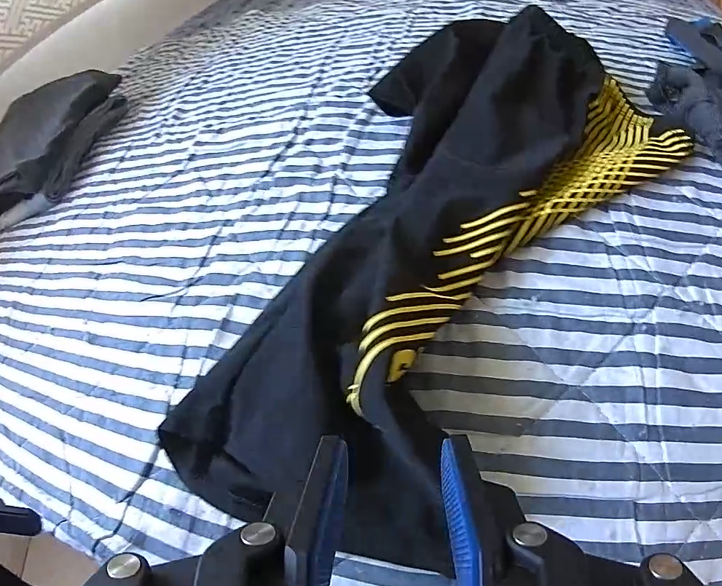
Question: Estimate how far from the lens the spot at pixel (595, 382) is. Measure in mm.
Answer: It's 204 mm away.

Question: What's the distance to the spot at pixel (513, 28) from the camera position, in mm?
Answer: 320 mm from the camera.

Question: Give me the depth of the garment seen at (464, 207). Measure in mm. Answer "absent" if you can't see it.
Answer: I'd say 257 mm.

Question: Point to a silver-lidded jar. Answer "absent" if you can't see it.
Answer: absent

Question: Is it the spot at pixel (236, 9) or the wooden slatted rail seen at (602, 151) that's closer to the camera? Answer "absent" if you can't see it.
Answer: absent

